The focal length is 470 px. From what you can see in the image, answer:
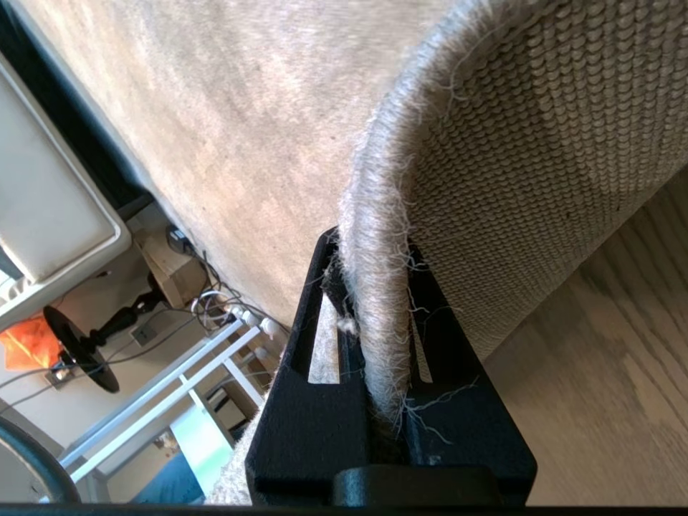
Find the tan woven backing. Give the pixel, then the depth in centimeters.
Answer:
[555, 144], 14.4 centimeters

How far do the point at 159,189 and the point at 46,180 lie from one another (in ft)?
1.07

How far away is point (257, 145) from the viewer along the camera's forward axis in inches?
19.83

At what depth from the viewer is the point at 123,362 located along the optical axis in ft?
6.54

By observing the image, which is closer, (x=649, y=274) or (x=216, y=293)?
(x=649, y=274)

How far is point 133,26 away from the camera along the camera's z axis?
1.882 ft

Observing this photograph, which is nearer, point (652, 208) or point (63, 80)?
point (652, 208)

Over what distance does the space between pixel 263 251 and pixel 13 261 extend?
0.88 m

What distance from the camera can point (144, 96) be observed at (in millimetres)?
756

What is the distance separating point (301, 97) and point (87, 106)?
1325mm

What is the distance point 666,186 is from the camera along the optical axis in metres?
0.20

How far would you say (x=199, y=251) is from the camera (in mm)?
1424

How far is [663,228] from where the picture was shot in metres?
0.21

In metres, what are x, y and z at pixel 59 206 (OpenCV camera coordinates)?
(-0.800, -0.144, 1.275)

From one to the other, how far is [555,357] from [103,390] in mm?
2020

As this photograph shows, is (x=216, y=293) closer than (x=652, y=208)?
No

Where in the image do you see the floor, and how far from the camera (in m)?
(669, 343), 0.246 m

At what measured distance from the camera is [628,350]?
0.27m

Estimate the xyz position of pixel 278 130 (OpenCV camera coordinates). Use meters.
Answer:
(-0.062, -0.119, 0.438)
